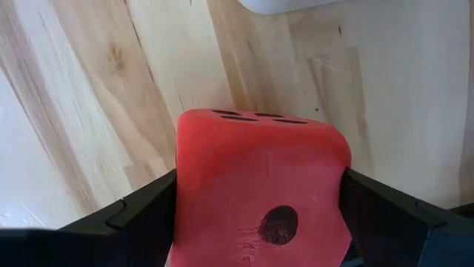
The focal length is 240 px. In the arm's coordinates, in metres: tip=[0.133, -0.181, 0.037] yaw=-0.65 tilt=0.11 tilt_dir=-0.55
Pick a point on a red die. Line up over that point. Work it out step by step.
Red die: at (261, 188)
Going straight down, the gripper lands at: (261, 177)
Gap right in the image ≈ -0.005 m
Gap up in the image ≈ 0.009 m, ignoring height (the point only appears below the landing spot because of the viewpoint)
Image right, in the arm's axes = (cos(yaw), sin(yaw)) = (cos(-0.65), sin(-0.65)) = (0.796, -0.605)
Image up, in the arm's axes = (-sin(yaw), cos(yaw)) = (0.605, 0.796)
Move = gap right × image right + gap up × image up = -0.005 × (0.796, -0.605) + 0.009 × (0.605, 0.796) = (0.001, 0.010) m
Target = tip + move = (0.133, -0.181) + (0.001, 0.010) = (0.134, -0.171) m
Length of the move = √(0.001² + 0.010²) = 0.010 m
Lined up before moving (within 0.02 m)? 0.010 < 0.02, so yes
